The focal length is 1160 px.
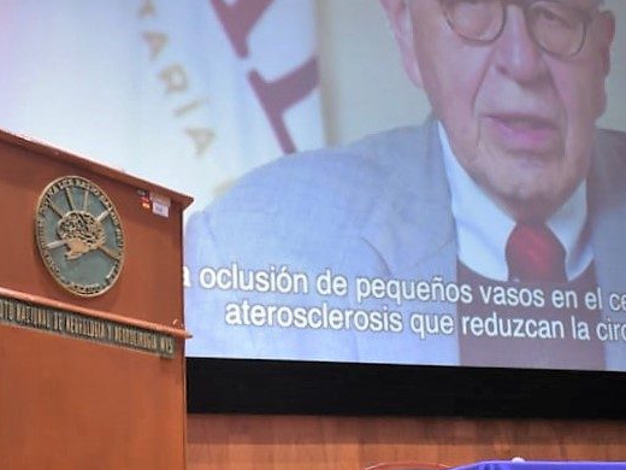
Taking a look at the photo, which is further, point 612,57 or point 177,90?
point 612,57

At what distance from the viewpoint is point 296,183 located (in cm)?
455

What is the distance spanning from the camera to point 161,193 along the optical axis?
1.80 m

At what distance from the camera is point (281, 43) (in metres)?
4.71

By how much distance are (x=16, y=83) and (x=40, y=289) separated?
281 centimetres

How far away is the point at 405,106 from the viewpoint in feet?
16.0

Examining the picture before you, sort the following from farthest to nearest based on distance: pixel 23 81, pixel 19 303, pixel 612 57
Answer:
1. pixel 612 57
2. pixel 23 81
3. pixel 19 303

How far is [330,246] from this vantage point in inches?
178

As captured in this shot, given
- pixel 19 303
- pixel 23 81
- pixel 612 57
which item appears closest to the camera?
pixel 19 303

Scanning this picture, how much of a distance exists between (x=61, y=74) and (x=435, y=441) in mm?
2035

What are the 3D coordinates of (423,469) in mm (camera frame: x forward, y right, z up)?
(3417, 319, -685)

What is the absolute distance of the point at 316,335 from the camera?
4.39 metres

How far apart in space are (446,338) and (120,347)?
3082mm

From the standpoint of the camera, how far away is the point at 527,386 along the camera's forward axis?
4755mm

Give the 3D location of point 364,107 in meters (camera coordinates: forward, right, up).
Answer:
(4.79, 0.20, 0.52)

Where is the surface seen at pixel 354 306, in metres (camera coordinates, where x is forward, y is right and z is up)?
(4.49, 0.16, -0.28)

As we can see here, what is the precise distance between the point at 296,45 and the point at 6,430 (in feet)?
11.3

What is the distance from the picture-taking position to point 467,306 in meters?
4.71

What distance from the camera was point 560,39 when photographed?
5299 millimetres

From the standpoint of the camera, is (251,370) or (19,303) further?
(251,370)

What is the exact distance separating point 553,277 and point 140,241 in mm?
3406

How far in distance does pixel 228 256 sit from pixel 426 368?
2.97 ft
